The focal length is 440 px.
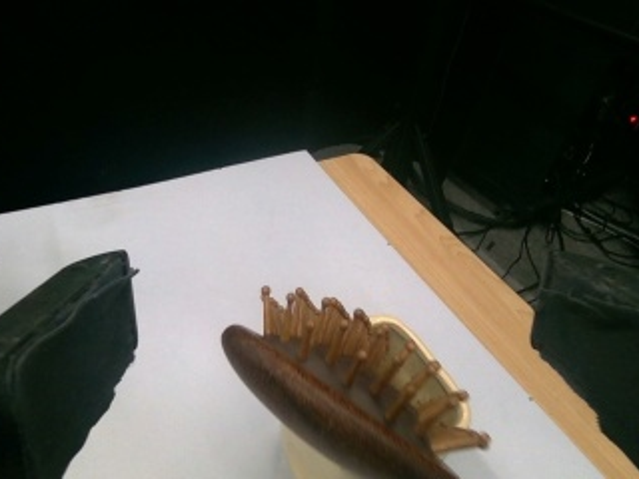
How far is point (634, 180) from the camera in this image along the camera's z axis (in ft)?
5.48

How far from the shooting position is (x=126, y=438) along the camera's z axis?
30.2 cm

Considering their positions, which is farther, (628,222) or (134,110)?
(628,222)

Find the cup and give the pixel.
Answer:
(314, 460)

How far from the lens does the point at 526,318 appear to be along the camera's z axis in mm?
446

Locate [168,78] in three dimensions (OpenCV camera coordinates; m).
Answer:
(-0.345, -0.367, 0.971)

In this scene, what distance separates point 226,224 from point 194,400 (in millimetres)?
201

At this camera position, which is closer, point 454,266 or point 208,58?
point 454,266

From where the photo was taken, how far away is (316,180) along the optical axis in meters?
0.55

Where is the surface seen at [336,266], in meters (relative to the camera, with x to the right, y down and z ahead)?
(0.017, 0.028, 0.448)

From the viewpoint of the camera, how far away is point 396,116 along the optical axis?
1452 millimetres

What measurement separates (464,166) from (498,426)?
1.39 m

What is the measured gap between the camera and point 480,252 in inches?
58.34

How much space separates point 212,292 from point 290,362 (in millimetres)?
299

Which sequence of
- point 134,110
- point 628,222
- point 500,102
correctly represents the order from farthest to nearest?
1. point 628,222
2. point 500,102
3. point 134,110

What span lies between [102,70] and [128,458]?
2.752 feet

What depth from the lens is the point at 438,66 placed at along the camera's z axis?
1291 mm

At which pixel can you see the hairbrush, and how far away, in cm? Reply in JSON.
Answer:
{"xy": [344, 390], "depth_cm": 11.8}

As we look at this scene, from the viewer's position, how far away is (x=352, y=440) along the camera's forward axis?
0.11 meters
